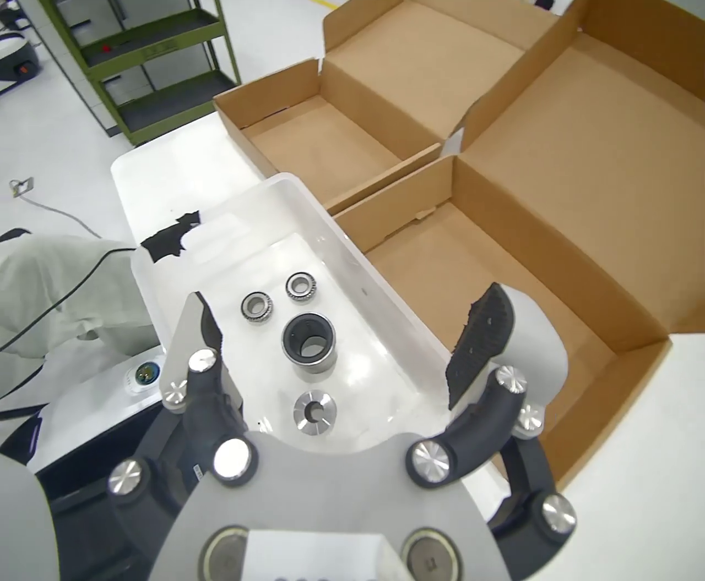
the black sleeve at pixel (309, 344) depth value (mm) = 298
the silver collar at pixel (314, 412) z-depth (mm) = 243
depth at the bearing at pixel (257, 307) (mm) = 329
